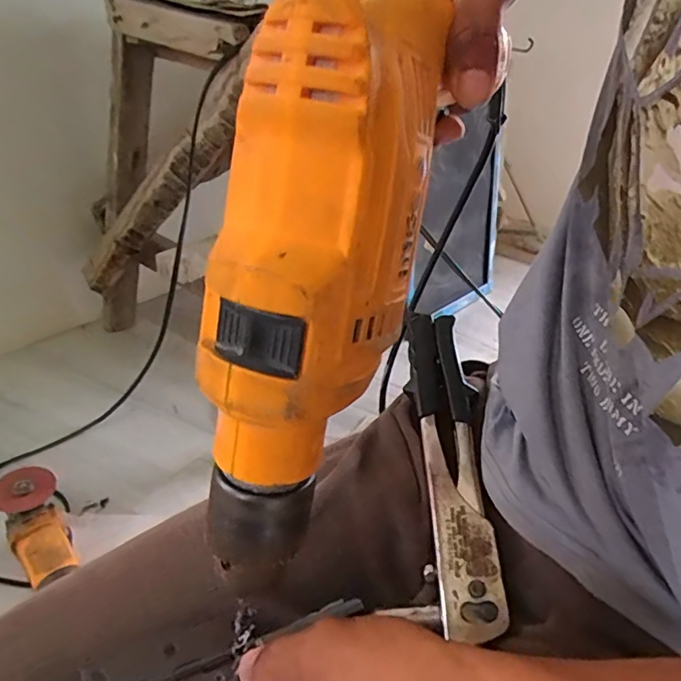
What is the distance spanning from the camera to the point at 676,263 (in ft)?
0.587

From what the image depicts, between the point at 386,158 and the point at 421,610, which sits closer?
the point at 386,158

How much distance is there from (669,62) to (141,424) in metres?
1.117

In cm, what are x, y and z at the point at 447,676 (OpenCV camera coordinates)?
(3.9, 11.9, 19.1)

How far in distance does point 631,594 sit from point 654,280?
169mm

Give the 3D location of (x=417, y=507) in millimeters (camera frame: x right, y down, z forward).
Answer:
(53, 113, 358)

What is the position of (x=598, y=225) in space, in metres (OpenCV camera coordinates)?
(0.141, -0.063, 0.270)

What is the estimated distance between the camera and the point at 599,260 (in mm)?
268

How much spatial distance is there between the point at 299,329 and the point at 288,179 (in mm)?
48

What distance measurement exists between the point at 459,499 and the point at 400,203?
0.229 metres

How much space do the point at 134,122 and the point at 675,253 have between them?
1.191m

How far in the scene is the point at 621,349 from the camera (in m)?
0.231

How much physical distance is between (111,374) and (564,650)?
4.007 feet

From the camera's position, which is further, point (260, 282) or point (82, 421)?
point (82, 421)

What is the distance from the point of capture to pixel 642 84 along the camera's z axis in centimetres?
19.4

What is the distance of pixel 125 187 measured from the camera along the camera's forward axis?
1.159m

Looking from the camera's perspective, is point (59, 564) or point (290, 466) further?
point (59, 564)

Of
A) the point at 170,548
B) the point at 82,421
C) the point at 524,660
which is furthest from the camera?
the point at 82,421

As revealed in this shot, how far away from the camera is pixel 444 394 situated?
0.381 metres

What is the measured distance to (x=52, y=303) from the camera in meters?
1.335

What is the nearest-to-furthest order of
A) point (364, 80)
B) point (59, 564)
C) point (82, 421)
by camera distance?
point (364, 80) → point (59, 564) → point (82, 421)

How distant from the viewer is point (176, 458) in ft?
3.697

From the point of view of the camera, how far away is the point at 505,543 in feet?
1.095
